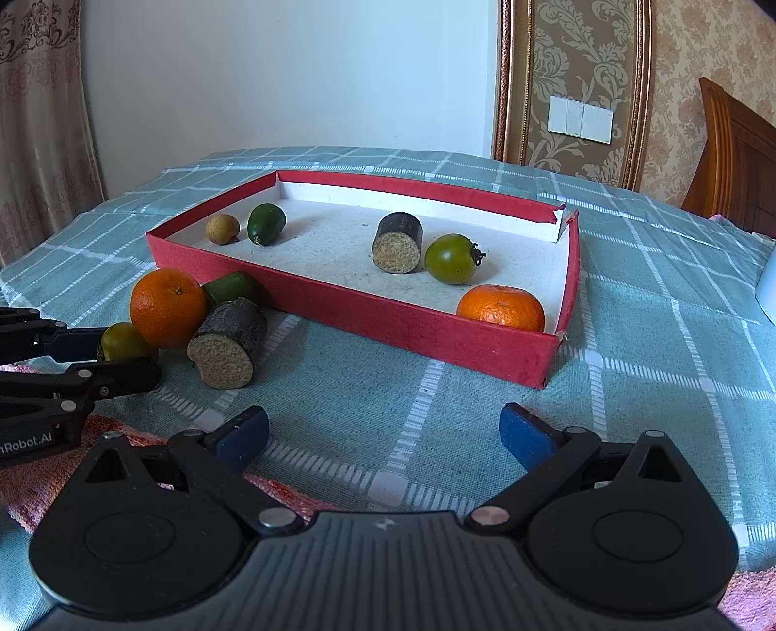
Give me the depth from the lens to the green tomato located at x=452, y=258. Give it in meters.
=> around 0.227 m
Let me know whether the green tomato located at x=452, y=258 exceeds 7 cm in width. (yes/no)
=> no
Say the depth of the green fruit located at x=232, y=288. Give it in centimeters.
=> around 19.2 cm
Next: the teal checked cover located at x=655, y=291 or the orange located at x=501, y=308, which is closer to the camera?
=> the orange
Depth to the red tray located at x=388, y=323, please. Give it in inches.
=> around 7.2 in
